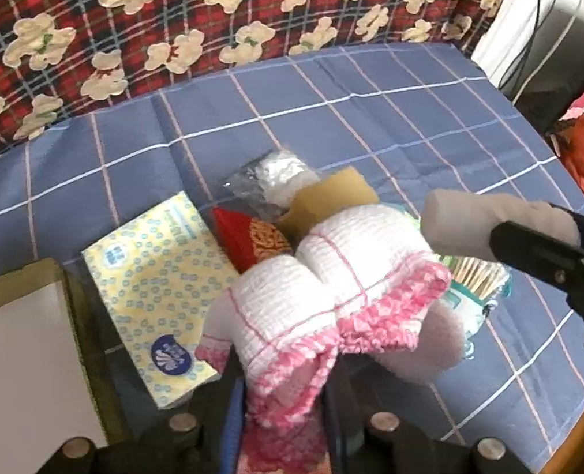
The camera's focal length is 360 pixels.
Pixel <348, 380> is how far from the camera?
roughly 0.091m

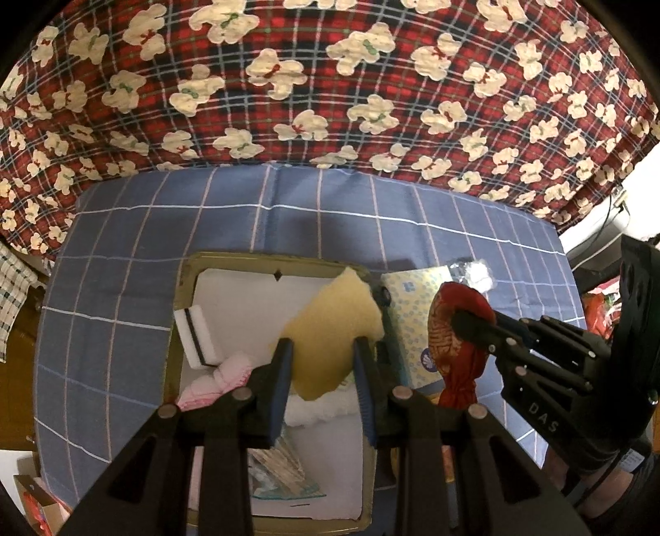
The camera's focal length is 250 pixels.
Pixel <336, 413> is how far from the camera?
roughly 0.217m

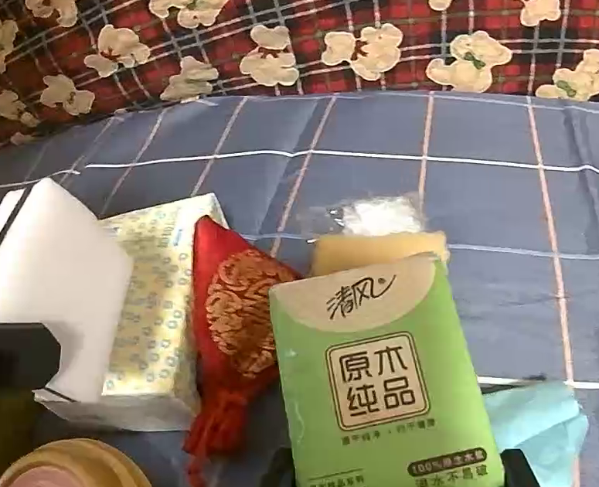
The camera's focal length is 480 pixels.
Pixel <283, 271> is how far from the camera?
roughly 0.254m

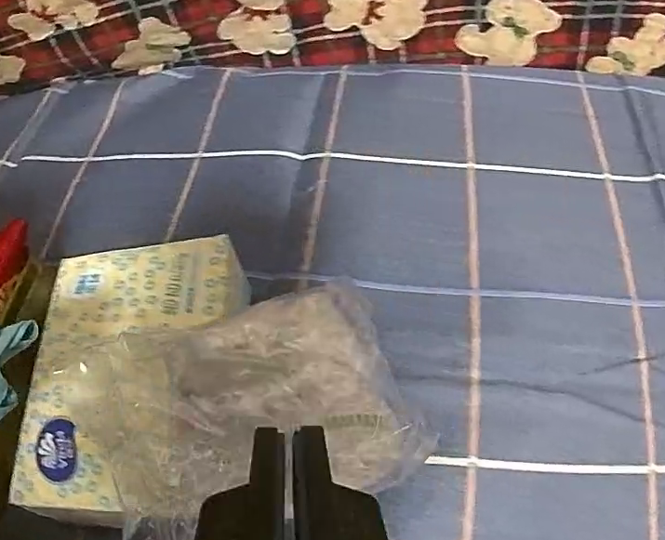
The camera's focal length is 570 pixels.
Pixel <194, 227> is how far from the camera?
roughly 0.339m

